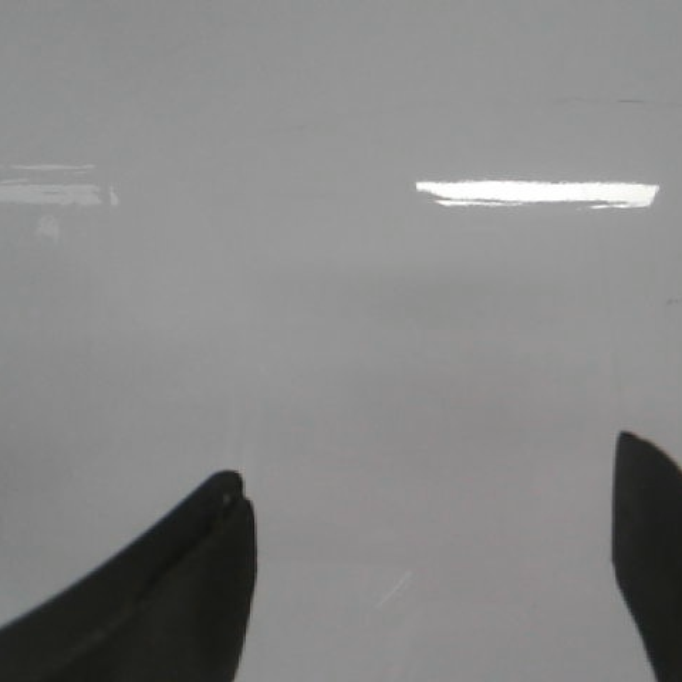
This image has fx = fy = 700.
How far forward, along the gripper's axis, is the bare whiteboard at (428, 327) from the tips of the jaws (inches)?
About 9.7 inches.

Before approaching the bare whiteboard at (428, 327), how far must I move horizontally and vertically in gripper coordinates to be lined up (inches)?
Left by 0.1 inches, then down by 2.4 inches.

